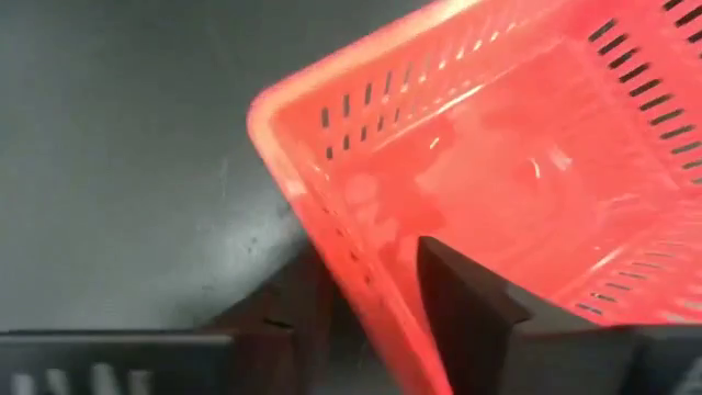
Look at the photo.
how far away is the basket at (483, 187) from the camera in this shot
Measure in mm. Its depth is about 135 millimeters.
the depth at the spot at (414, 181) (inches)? It's about 5.2 inches away.
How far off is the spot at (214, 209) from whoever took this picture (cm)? Around 13.8 centimeters.
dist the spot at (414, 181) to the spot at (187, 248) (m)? That's roughly 0.089 meters.
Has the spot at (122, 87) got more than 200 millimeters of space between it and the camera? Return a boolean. false
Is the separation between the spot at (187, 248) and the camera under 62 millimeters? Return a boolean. false
